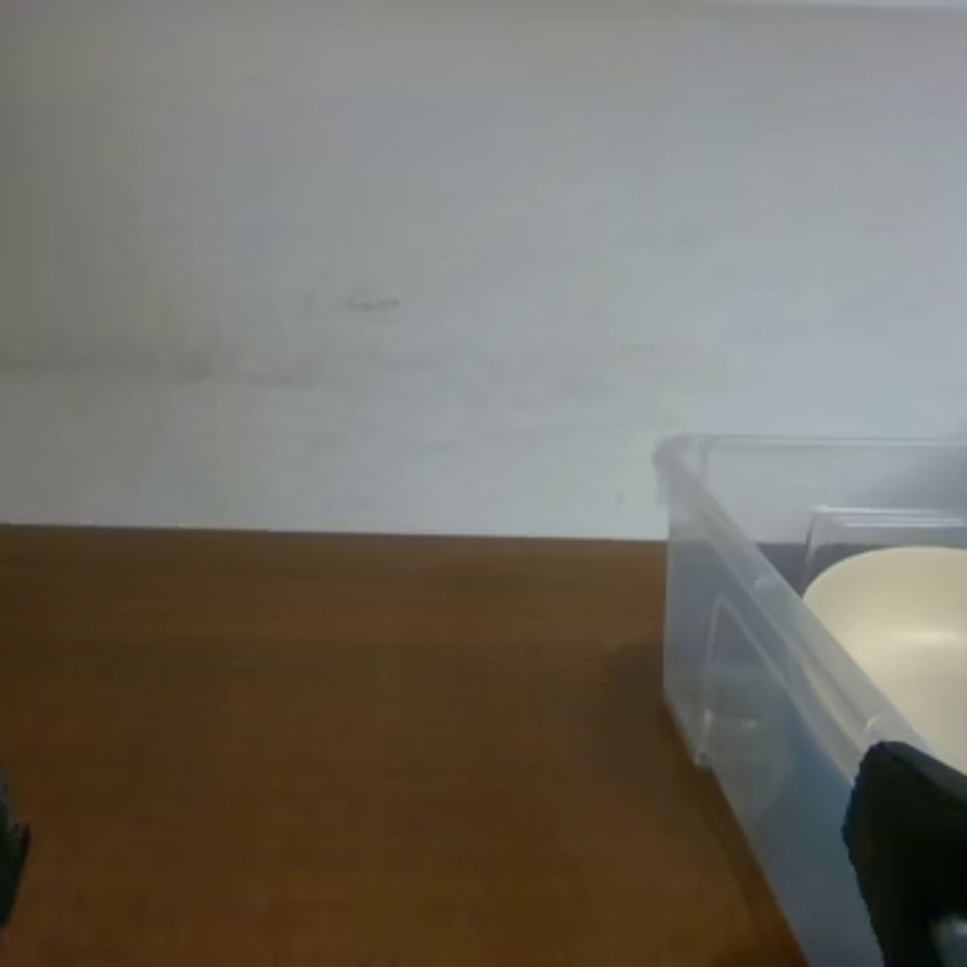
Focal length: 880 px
TCP advance needed to reach the container at 783,506 (millimetres): 333
the container at 783,506 left-right relation to gripper: right
